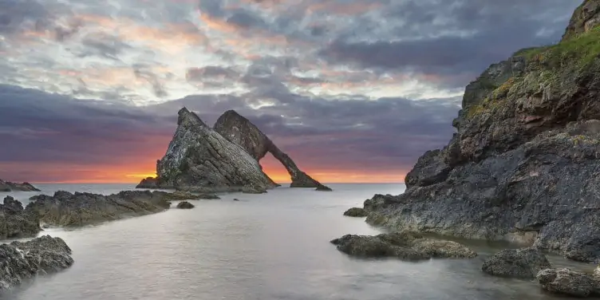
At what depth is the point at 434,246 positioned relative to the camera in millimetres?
20219

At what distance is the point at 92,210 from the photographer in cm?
3672

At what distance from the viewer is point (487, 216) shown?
24.5 metres

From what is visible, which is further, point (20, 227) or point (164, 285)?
point (20, 227)

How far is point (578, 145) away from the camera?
68.8ft

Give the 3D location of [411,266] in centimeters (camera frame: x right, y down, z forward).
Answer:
(466, 486, 1808)

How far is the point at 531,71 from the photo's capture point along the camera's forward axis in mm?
28562

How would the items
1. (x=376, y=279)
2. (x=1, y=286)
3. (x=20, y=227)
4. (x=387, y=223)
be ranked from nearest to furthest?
1. (x=1, y=286)
2. (x=376, y=279)
3. (x=20, y=227)
4. (x=387, y=223)

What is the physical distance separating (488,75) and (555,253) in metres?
33.8

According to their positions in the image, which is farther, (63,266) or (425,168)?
(425,168)

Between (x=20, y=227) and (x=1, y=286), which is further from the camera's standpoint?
(x=20, y=227)

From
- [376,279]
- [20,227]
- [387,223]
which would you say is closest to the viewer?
[376,279]

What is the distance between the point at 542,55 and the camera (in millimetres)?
27797

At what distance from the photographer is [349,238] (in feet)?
74.5

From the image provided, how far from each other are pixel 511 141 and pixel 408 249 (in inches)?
468

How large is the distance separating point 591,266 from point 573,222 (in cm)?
293

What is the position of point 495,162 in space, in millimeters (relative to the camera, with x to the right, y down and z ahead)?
(12037, 760, 26547)

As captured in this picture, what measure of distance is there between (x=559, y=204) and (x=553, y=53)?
11.4 meters

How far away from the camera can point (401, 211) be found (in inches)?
1217

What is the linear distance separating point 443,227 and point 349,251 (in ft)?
25.3

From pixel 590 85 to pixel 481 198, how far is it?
8117 mm

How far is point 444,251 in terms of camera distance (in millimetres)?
19656

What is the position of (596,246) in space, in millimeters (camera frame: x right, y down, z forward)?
(11772, 3818, 17156)
